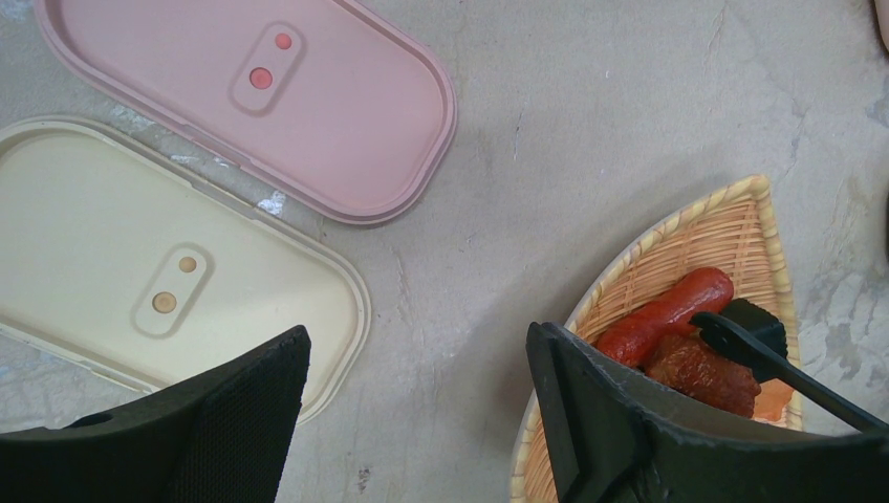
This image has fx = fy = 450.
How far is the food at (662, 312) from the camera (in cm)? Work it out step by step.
True size ≈ 2.2 cm
Endpoints: (654, 300), (677, 334)
Size in pixels = sqrt((677 - 654)^2 + (334 - 300)^2) = 41 px
Depth = focal length * true size / size in pixels = 450 * 2.2 / 41 = 24.1 cm
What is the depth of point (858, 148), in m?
0.32
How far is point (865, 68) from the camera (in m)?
0.31
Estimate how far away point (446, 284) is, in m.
0.26
